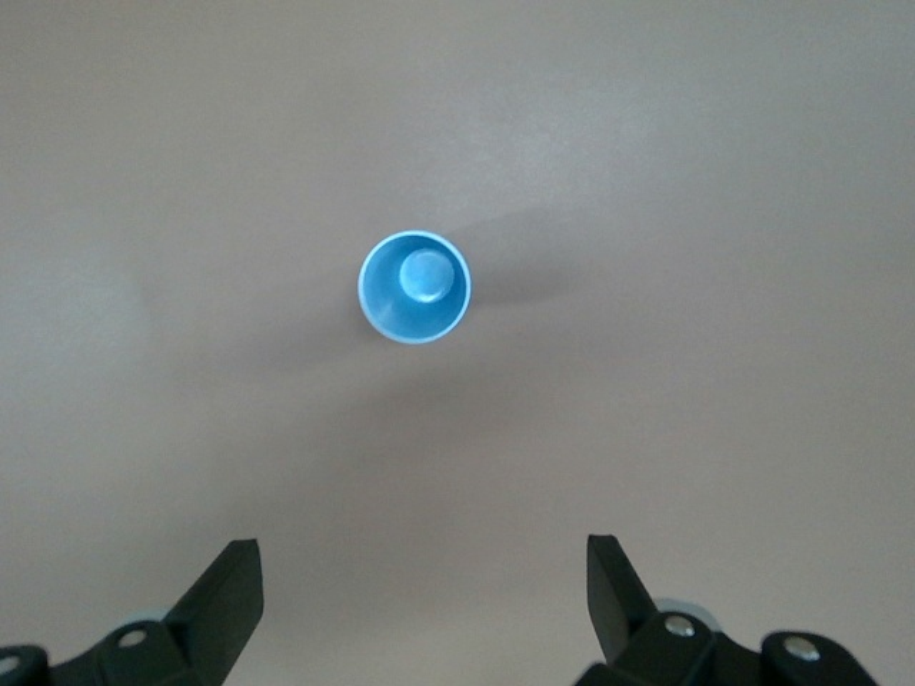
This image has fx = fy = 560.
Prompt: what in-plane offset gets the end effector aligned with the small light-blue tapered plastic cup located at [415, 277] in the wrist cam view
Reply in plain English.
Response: That's 2.6 centimeters to the left and 8.1 centimeters up.

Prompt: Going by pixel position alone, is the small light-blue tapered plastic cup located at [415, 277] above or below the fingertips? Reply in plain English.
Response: The small light-blue tapered plastic cup located at [415, 277] appears above the fingertips in the image.

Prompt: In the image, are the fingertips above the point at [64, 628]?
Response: Yes.

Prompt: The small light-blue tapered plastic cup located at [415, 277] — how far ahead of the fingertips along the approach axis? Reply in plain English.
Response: 33.3 centimeters in the pointing direction.

